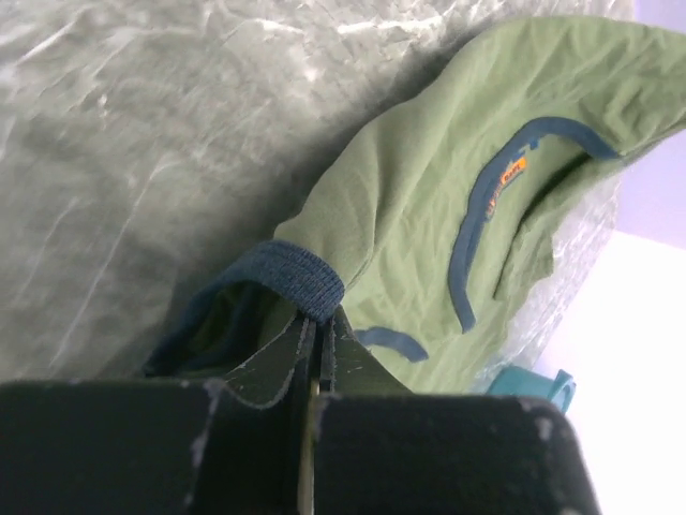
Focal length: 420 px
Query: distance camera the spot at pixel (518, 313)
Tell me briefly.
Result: Close to 602 millimetres.
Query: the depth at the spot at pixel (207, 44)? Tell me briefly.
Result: Estimated at 165 millimetres.
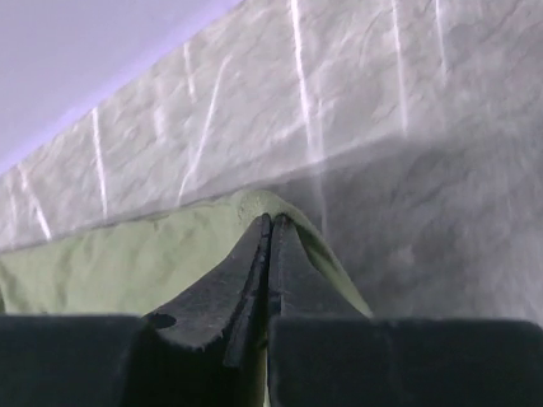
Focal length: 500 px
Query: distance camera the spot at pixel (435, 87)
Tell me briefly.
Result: Close to 184 millimetres.
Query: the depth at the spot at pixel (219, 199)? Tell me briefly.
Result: Estimated at 248 millimetres.
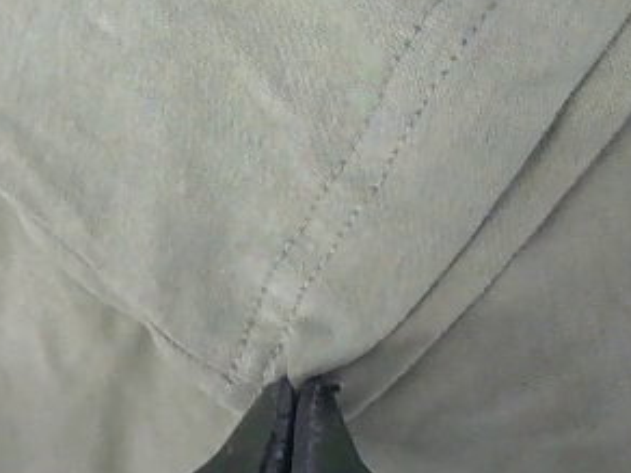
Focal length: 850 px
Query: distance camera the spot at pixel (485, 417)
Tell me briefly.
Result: Close to 143 millimetres.
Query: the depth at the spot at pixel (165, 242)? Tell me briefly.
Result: Estimated at 149 millimetres.
